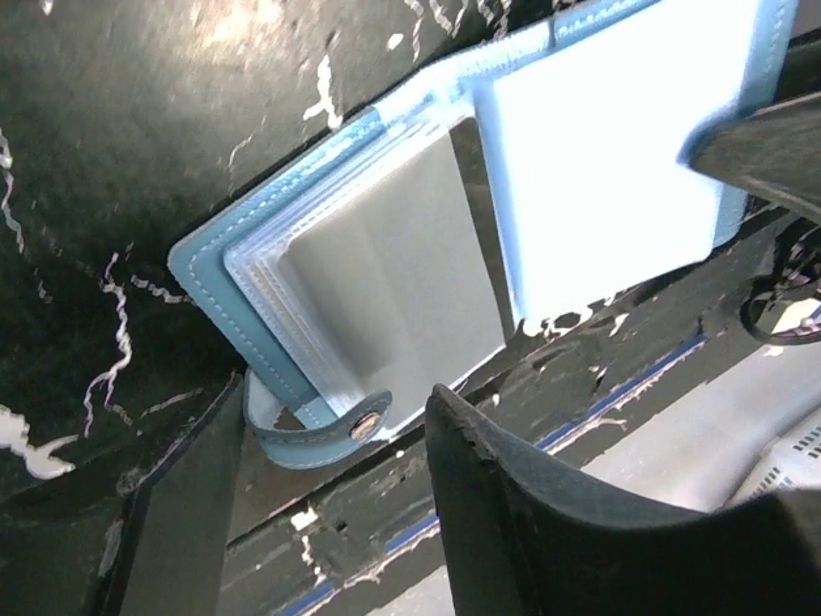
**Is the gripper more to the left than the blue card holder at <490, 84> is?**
yep

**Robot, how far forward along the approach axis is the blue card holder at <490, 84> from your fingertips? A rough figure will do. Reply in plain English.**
Ignoring sideways offset, the blue card holder at <490, 84> is ahead of the fingertips along the tool axis by 4 centimetres.

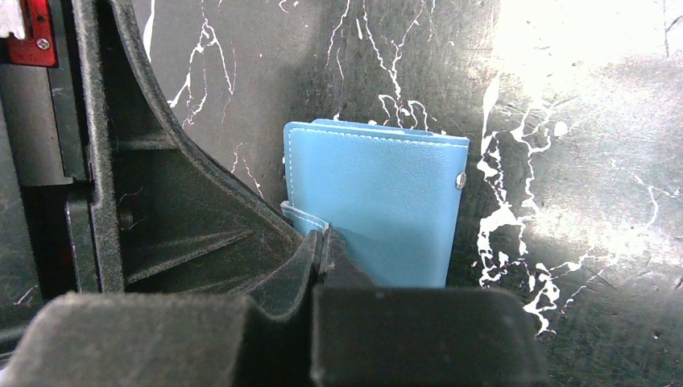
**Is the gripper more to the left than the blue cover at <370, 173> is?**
yep

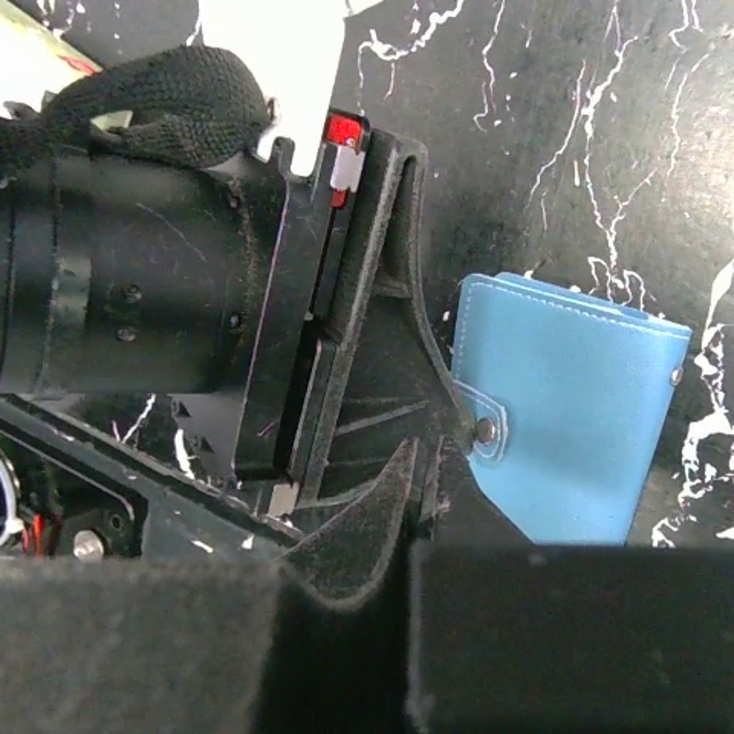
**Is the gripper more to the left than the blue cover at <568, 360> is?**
yep

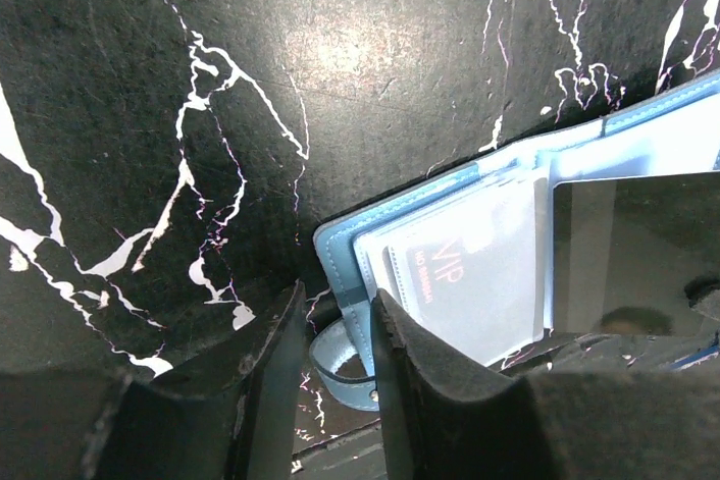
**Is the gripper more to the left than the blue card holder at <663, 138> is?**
yep

